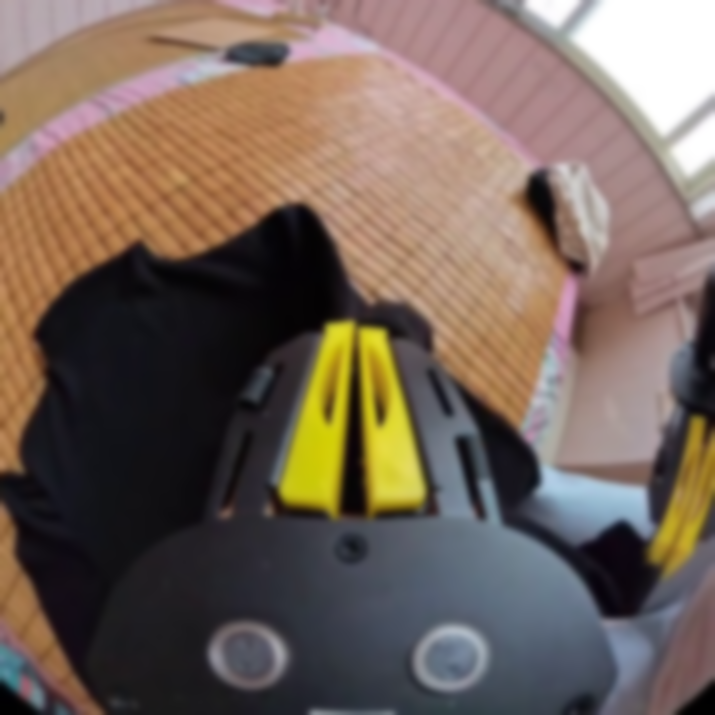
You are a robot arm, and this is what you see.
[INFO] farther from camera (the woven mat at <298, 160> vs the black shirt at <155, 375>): woven mat
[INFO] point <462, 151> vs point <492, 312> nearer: point <492, 312>
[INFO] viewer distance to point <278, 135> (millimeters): 415
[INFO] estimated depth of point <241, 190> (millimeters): 360
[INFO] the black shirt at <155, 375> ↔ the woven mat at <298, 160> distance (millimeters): 407
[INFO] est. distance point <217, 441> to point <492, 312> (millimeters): 449
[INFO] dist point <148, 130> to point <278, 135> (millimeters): 257
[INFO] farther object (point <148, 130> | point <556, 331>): point <556, 331>
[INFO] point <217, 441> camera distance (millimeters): 245
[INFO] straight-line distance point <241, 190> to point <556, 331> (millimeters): 649
